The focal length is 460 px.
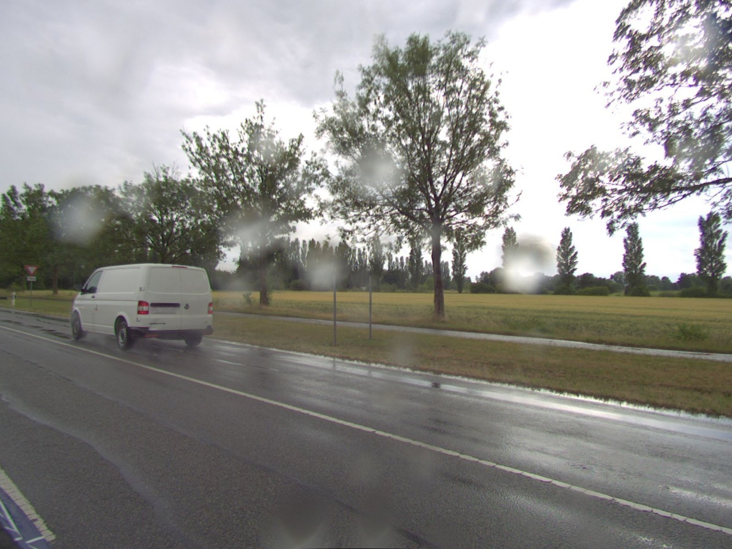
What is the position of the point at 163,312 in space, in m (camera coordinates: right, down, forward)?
(-4.01, 0.73, 8.98)

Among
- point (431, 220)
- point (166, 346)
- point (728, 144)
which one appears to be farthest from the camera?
point (431, 220)

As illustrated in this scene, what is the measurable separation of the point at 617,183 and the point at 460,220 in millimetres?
6721

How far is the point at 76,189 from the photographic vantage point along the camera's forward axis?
157 feet

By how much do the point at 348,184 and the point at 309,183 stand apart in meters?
8.54

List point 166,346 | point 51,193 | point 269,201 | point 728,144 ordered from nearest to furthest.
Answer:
point 166,346 → point 728,144 → point 269,201 → point 51,193

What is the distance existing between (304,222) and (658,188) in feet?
63.0

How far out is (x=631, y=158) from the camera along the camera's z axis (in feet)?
44.4

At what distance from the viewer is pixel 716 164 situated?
41.0ft

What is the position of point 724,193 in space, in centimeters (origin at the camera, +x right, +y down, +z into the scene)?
(1181, -259, 1521)

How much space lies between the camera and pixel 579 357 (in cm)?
1063

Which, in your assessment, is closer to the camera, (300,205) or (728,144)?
(728,144)

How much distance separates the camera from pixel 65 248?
44824 millimetres

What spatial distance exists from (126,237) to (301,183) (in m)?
19.3

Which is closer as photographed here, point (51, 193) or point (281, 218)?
point (281, 218)

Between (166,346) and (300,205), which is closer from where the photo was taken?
(166,346)

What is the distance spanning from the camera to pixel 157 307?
29.7ft

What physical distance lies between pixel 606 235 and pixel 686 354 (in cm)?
494

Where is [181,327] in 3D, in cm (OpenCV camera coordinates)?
(-369, 104, 911)

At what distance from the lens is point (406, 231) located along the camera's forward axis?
17.8 metres

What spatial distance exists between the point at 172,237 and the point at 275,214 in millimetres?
15825

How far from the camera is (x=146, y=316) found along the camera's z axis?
9.23m

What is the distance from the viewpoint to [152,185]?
36.7m
